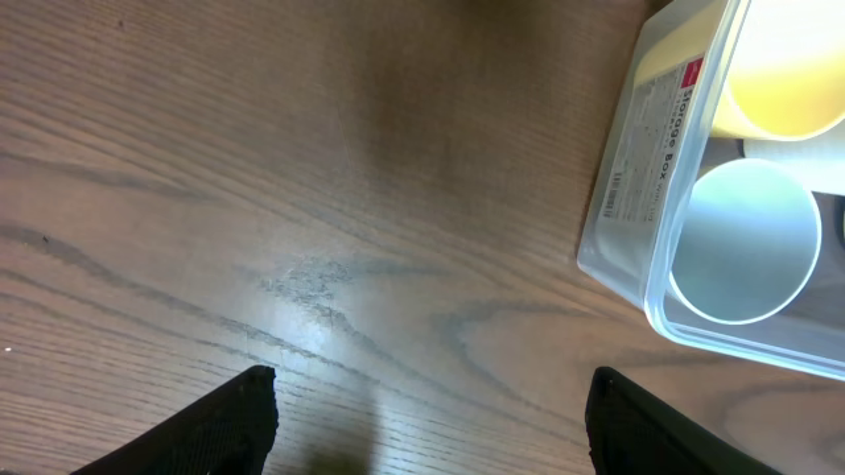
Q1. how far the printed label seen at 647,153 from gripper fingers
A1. Roughly 17.3 cm.

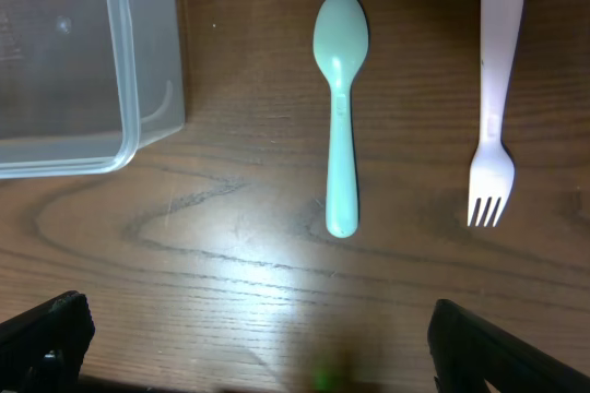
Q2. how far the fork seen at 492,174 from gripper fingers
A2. Roughly 20.3 cm.

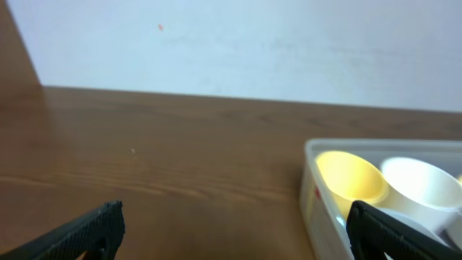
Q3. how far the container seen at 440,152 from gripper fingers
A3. Roughly 33.9 cm.

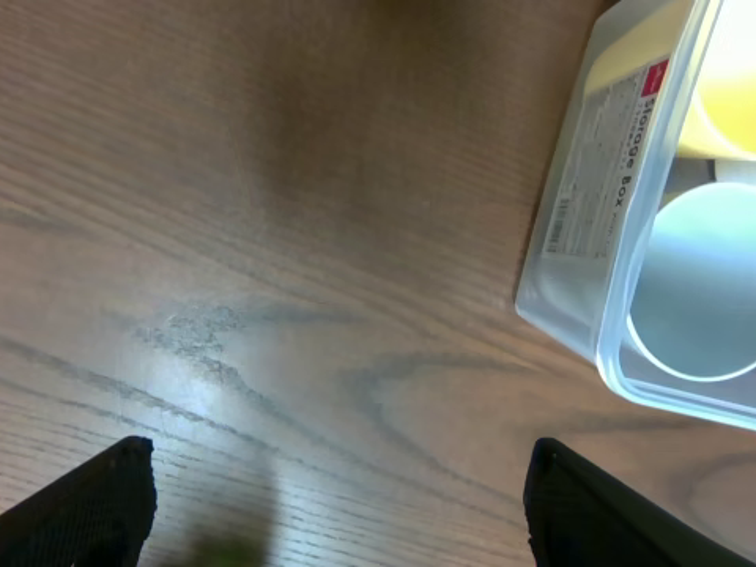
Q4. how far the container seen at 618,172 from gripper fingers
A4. Roughly 16.2 cm.

